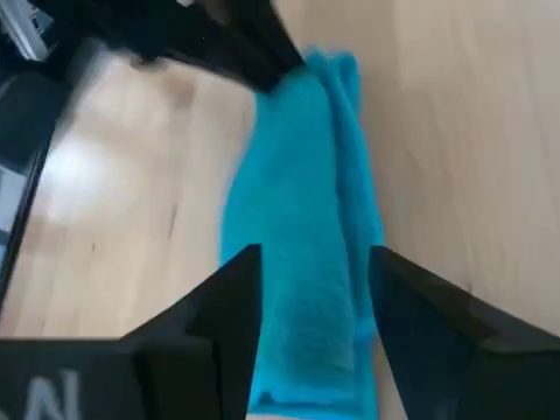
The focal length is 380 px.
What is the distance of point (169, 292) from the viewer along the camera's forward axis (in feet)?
0.716

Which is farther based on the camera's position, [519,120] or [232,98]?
[232,98]

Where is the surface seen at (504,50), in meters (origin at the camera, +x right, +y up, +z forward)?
(0.083, 0.059, 0.139)

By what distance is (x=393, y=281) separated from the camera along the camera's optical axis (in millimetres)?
92

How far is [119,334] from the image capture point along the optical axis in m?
0.236

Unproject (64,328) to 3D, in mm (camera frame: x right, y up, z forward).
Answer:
(-162, -89, 282)

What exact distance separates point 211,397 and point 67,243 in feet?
1.022

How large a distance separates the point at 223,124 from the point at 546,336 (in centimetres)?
20.3

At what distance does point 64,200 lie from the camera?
351 millimetres

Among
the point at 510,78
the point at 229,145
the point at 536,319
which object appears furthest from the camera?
the point at 229,145

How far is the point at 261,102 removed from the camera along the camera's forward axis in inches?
6.70

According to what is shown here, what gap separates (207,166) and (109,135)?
0.152 meters

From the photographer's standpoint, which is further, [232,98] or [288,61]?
[232,98]

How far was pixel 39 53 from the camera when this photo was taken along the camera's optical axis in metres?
0.140

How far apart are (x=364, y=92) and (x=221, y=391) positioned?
5.73 inches

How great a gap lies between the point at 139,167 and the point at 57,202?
0.138 meters

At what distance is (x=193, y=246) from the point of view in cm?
21.7

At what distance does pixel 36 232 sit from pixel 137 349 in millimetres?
404

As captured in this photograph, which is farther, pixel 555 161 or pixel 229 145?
pixel 229 145

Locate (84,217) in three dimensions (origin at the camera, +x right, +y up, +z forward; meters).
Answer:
(-0.163, -0.006, 0.315)

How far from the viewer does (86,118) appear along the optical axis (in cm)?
37.8

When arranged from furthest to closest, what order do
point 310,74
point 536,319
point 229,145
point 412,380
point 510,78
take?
point 229,145 > point 310,74 > point 510,78 > point 536,319 > point 412,380

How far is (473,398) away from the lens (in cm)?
6.1
